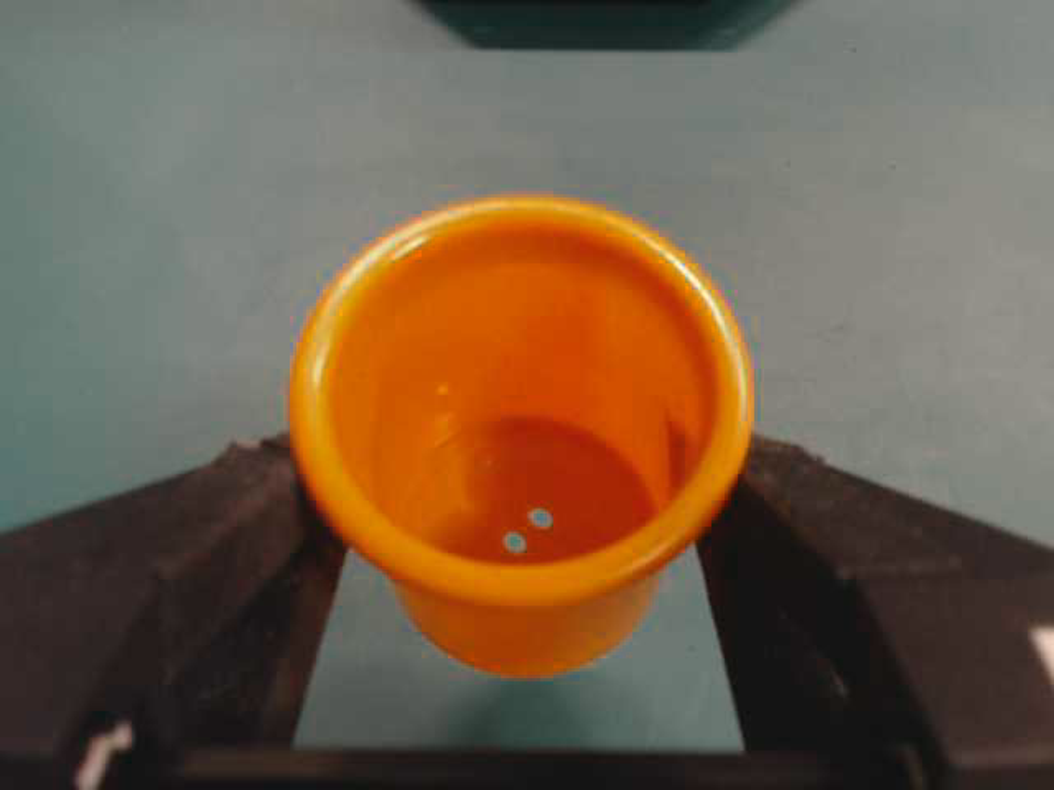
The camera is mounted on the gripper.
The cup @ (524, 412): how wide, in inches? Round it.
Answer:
2in
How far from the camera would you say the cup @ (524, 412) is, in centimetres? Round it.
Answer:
16cm
